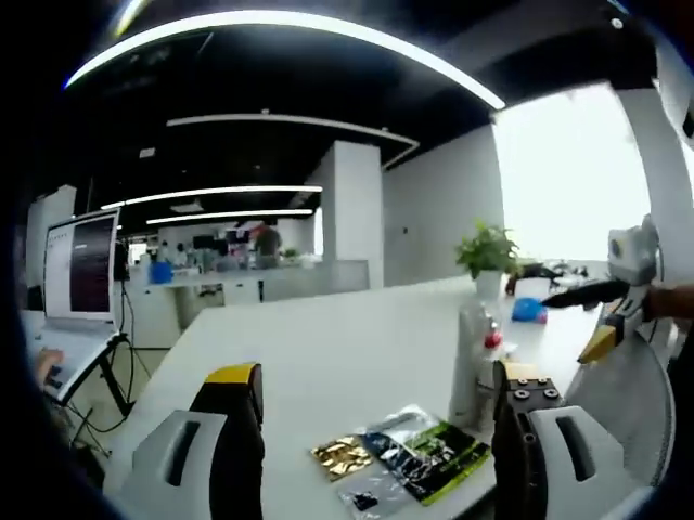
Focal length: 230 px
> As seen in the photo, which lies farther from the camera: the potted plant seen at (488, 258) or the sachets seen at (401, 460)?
potted plant
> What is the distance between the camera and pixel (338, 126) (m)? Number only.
2.35
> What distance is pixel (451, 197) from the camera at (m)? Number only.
2.72
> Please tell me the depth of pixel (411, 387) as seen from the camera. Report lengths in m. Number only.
0.37
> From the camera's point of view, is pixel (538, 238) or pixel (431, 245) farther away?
pixel (431, 245)
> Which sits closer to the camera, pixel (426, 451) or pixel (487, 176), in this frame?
pixel (426, 451)
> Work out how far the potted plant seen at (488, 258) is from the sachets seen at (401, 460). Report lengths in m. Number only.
0.97
